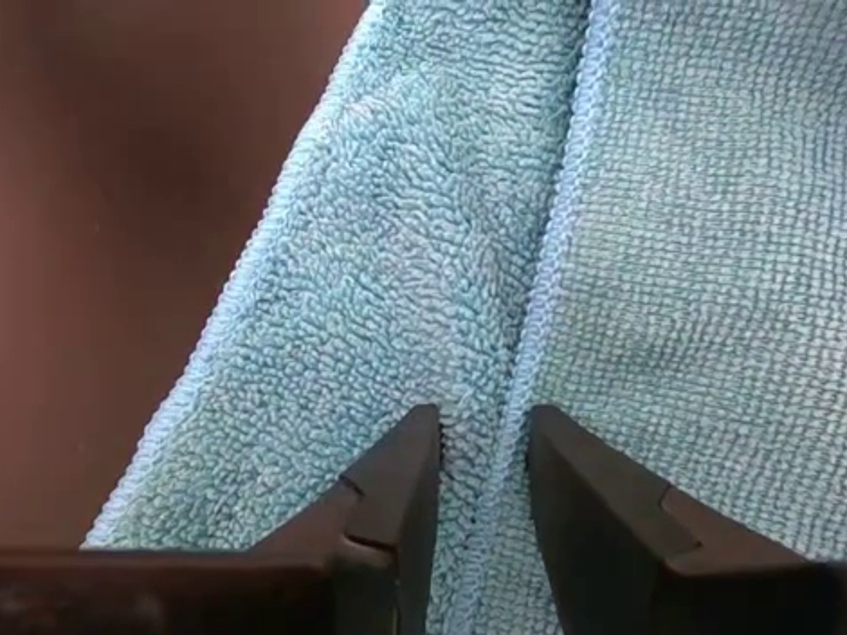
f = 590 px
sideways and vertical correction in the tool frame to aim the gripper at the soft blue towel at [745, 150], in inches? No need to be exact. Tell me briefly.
The gripper should go 2 inches right and 2 inches up.

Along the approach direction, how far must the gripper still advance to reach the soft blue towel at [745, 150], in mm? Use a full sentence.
Only counting the approach direction, the soft blue towel at [745, 150] is forward of the fingertip plane by 26 millimeters.

